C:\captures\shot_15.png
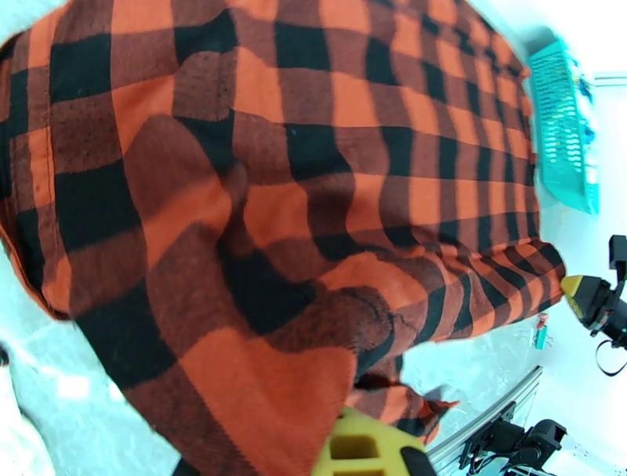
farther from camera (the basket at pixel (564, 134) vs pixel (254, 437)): The basket at pixel (564, 134)
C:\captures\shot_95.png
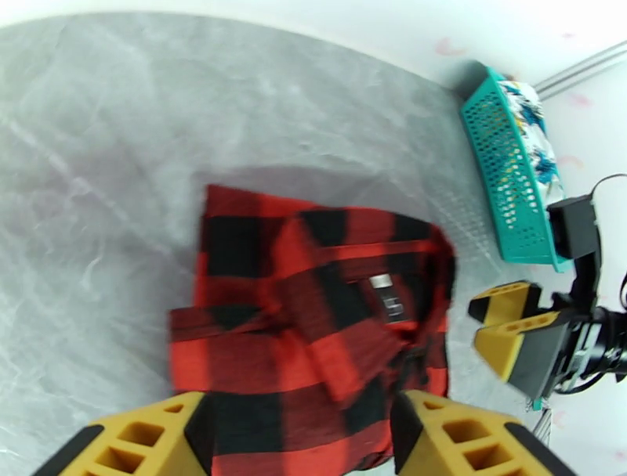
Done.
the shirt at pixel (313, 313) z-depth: 7.1 in
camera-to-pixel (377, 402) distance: 7.3 in
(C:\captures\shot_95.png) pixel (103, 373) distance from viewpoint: 6.5 in
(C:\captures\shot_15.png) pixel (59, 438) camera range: 5.0 in
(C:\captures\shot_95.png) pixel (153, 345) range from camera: 7.4 in
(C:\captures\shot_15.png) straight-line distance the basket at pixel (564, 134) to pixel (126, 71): 24.4 in
